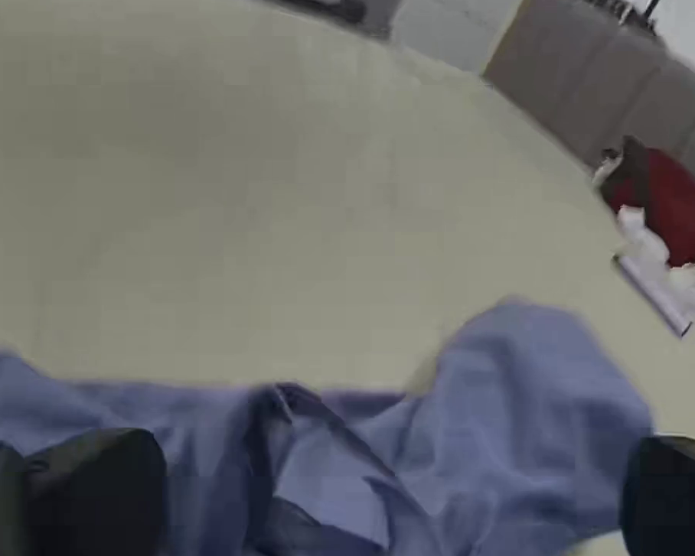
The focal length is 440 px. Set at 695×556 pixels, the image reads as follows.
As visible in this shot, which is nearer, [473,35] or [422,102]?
[422,102]

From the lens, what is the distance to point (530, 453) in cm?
19.1

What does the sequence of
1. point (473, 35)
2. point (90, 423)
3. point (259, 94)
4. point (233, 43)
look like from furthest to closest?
point (473, 35)
point (233, 43)
point (259, 94)
point (90, 423)

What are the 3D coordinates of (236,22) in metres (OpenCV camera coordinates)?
(-0.193, -0.414, 0.624)

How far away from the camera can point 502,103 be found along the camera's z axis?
3.299 ft

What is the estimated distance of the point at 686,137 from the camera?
2.219 ft

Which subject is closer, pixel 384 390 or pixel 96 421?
pixel 96 421

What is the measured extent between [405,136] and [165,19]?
38.7 centimetres

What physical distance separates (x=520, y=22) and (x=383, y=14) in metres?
2.233

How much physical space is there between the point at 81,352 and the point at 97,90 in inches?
10.60

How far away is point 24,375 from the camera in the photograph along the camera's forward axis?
0.159 meters

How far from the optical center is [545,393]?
0.202 metres

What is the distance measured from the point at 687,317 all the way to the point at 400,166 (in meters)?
0.500

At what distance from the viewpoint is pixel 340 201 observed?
37.0 cm

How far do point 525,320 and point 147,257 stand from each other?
0.749 feet

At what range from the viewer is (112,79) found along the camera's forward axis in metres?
0.353

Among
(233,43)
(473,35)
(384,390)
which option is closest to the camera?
(384,390)

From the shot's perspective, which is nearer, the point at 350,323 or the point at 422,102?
the point at 350,323

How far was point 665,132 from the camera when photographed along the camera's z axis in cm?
71.5

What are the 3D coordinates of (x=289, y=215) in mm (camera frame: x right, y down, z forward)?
(-44, -47, 327)

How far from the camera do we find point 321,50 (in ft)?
2.259

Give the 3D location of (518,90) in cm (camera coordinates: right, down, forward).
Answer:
(46.0, -50.8, 104.5)

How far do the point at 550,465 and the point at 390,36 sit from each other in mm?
3214
